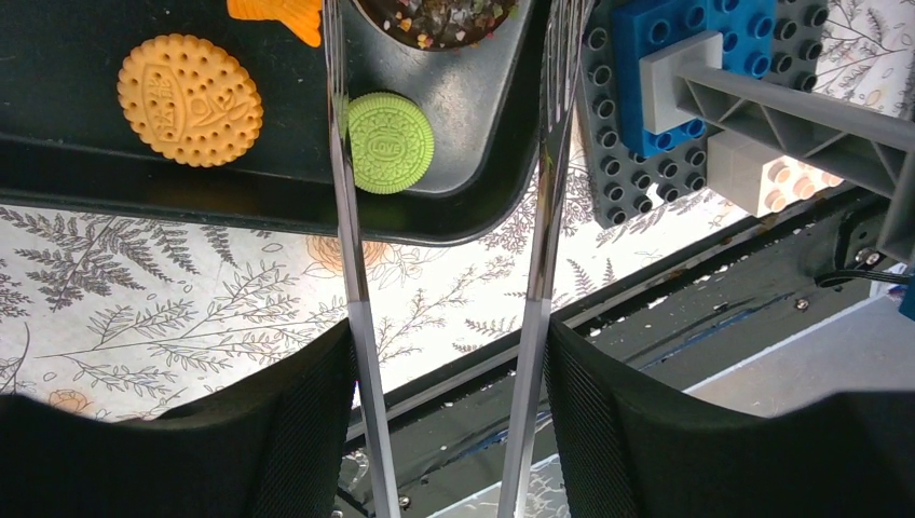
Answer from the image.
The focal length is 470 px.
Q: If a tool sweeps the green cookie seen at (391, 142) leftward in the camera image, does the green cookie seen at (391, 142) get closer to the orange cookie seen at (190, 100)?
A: yes
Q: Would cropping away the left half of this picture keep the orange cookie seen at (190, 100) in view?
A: no
